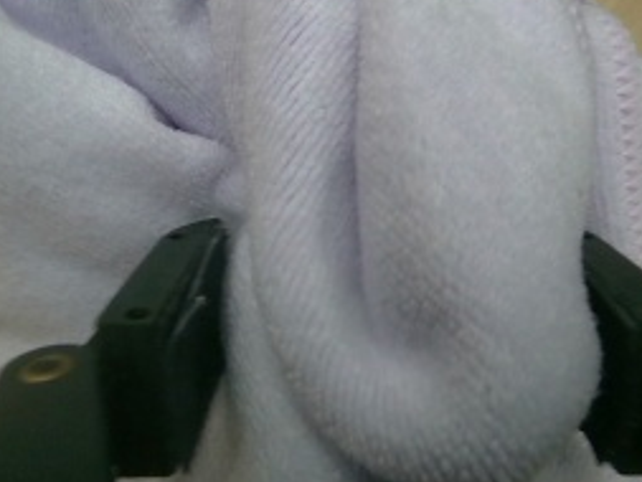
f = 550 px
the cloth located at [394, 176] camera distance: 68 millimetres.
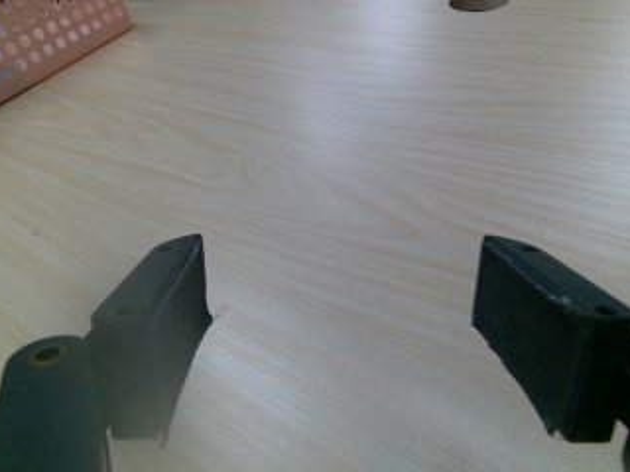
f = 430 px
the spot at [619, 109] camera distance: 245 millimetres.
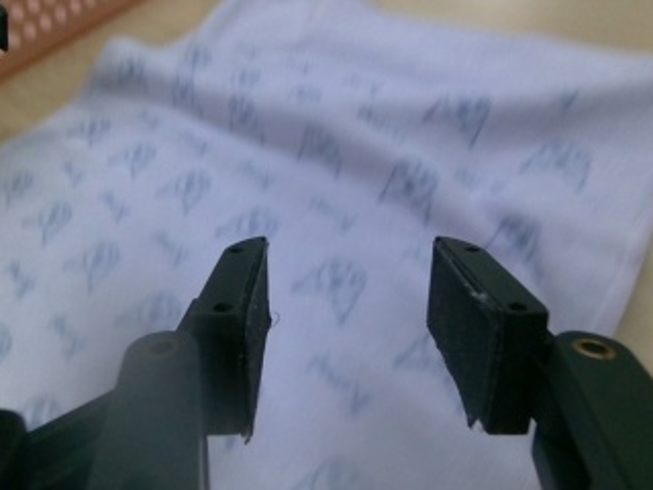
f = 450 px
the cloth located at [339, 131] camera distance: 253 millimetres.
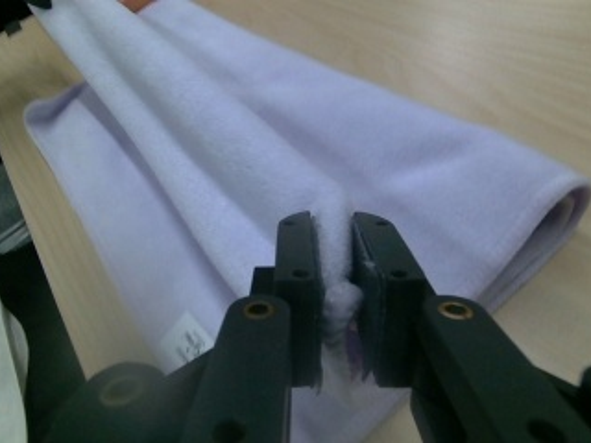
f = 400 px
the towel located at [294, 119] camera distance: 238 millimetres.
